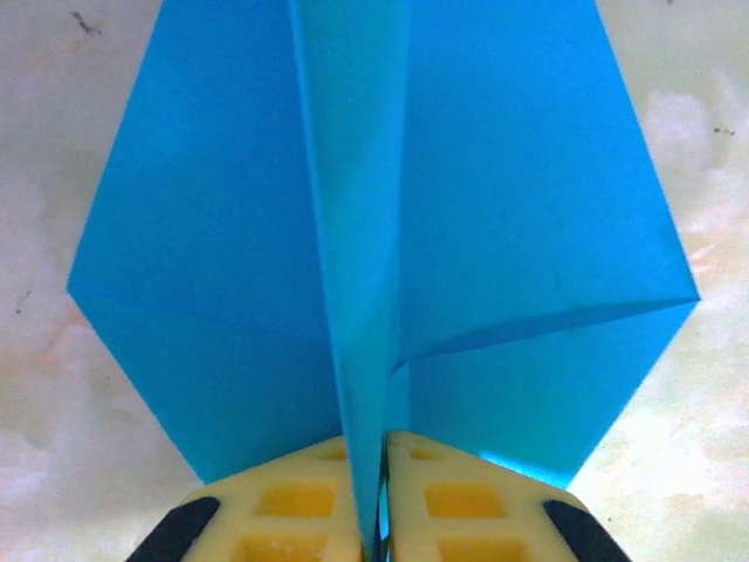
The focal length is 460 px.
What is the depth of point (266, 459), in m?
0.090
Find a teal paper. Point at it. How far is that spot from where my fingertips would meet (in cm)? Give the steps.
Where the fingertips would meet: at (379, 424), depth ≈ 9.5 cm
Teal paper: at (376, 217), depth ≈ 8.8 cm
Ahead = object depth − fingertip depth = 8.8 − 9.5 = -0.7 cm
Right of the fingertips ≈ -0.1 cm
Down from the fingertips ≈ -4.2 cm
Distance = √(ahead² + right² + down²) = √((-0.7)² + (-0.1)² + (-4.2)²) = 4.3 cm
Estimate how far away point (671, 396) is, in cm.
10.4
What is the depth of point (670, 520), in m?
0.111
